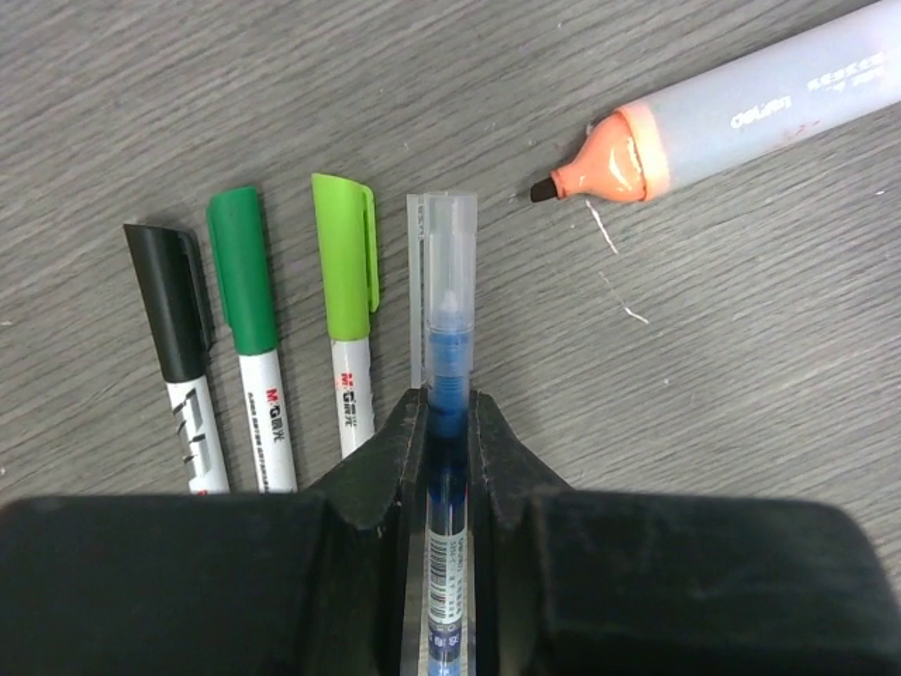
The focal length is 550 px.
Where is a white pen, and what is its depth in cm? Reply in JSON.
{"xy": [345, 204], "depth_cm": 13.3}
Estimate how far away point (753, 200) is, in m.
0.146
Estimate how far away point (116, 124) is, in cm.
13.7
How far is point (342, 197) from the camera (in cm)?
13.3
